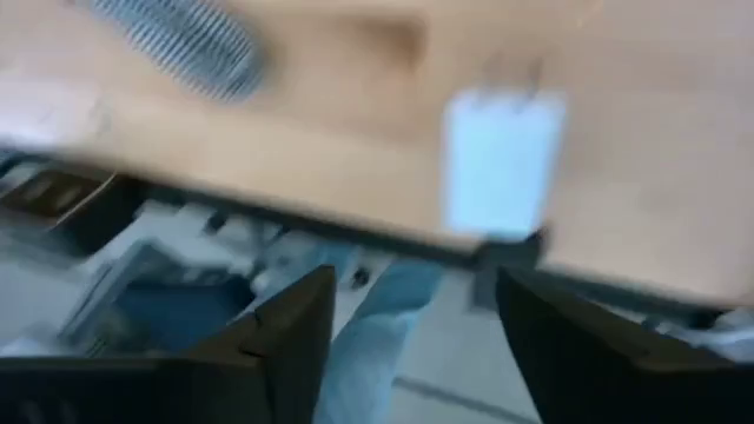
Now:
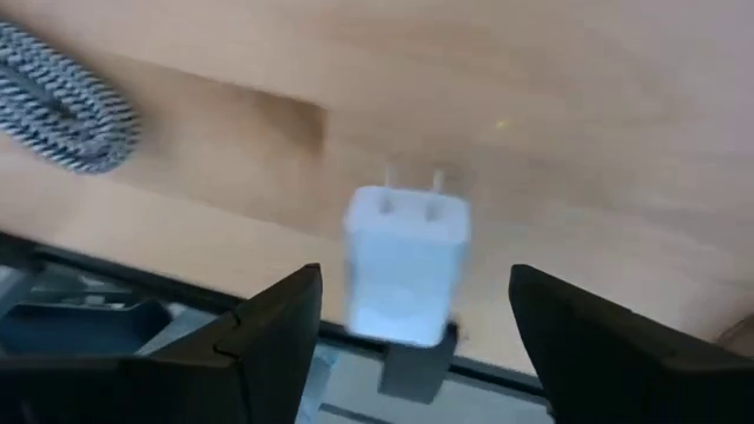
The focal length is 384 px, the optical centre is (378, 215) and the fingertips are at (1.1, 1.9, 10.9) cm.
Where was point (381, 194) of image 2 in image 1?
[477, 96]
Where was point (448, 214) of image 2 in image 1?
[537, 109]
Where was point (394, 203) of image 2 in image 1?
[488, 102]
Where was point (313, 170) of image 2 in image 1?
[412, 86]
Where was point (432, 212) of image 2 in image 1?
[523, 108]
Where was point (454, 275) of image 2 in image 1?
[544, 170]
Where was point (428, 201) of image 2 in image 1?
[519, 99]
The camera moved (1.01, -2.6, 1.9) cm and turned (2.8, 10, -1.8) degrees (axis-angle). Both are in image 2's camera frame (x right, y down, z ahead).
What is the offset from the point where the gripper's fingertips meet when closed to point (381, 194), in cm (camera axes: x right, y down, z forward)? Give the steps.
In image 1: (477, 96)
Lens distortion: small
Without the rotation = (477, 96) rotated by (-2.8, -10, 1.8) degrees = (410, 121)
Shift in y = 121 - 194 = -73 px
Pixels from centre = 121 - 215 = -94 px
Depth = (focal length × move down - pixels from centre × move ahead) / shift = (384 × (-2.6) - (-94) × 1.9) / (-73) = (-998.4 - (-178.6)) / (-73) = -819.8 / (-73) = 11.2 cm
Right of the camera = (x - centre x) × depth / focal length = (381 - 378) × 11.2 / 384 = 0.1 cm
Down from the camera = (y - centre y) × depth / focal length = (194 - 215) × 11.2 / 384 = -0.6 cm
Offset = (right, down, depth) - fingertips = (0.1, -0.6, 11.2) - (1.1, 1.9, 10.9) = (-1.0, -2.5, 0.3) cm
Between the fingers? no
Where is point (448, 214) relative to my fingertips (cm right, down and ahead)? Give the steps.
In image 1: (537, 109)
Lens distortion: small
Without the rotation = (537, 109) rotated by (-2.8, -10, 1.8) degrees = (464, 138)
Shift in y = 138 - 214 = -76 px
Pixels from centre = 138 - 215 = -77 px
Depth = (focal length × move down - pixels from centre × move ahead) / shift = (384 × (-2.6) - (-77) × 1.9) / (-76) = (-998.4 - (-146.3)) / (-76) = -852.1 / (-76) = 11.2 cm
Right of the camera = (x - centre x) × depth / focal length = (448 - 378) × 11.2 / 384 = 2.0 cm
Down from the camera = (y - centre y) × depth / focal length = (214 - 215) × 11.2 / 384 = 0.0 cm
Offset = (right, down, depth) - fingertips = (2.0, 0.0, 11.2) - (1.1, 1.9, 10.9) = (0.9, -1.9, 0.3) cm
Between the fingers? maybe
